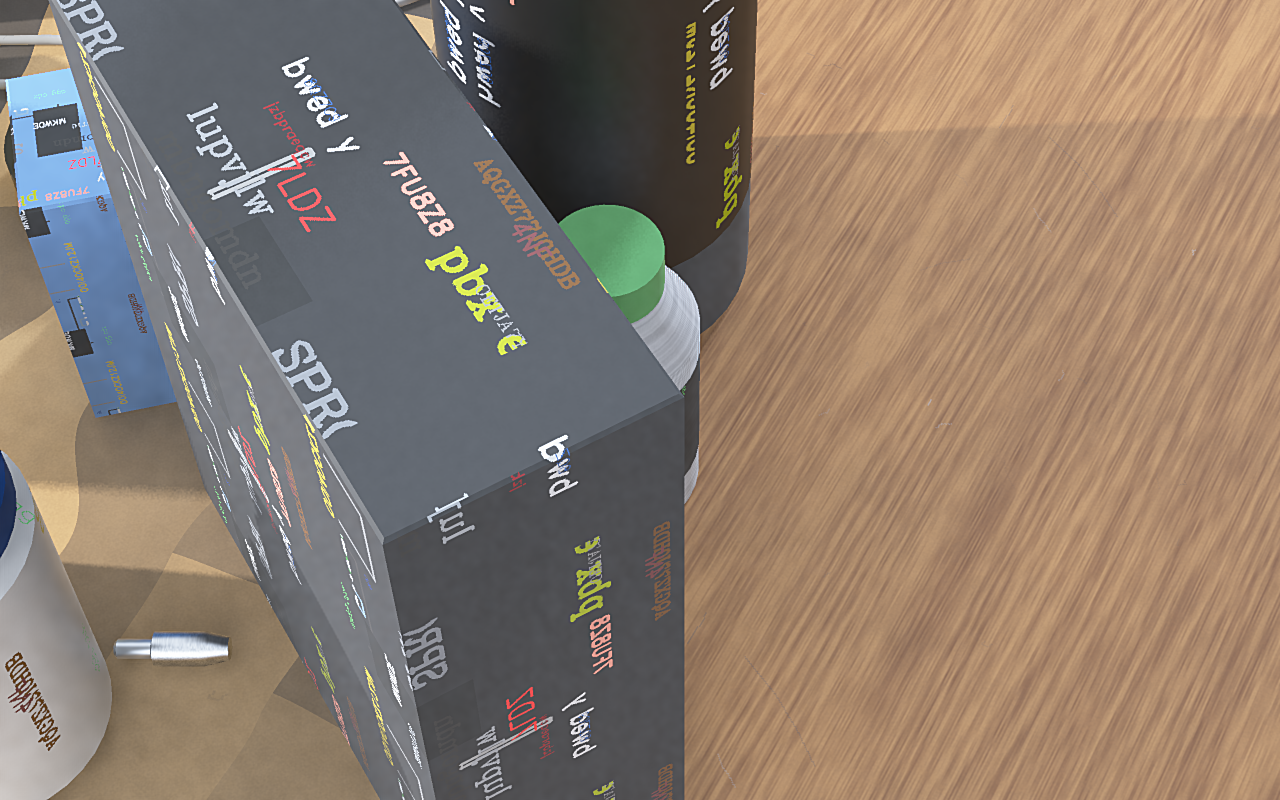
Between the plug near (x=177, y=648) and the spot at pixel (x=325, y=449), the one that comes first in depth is the spot at pixel (x=325, y=449).
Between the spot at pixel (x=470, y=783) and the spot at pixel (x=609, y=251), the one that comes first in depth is the spot at pixel (x=470, y=783).
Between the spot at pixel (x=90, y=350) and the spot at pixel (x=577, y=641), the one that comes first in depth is the spot at pixel (x=577, y=641).
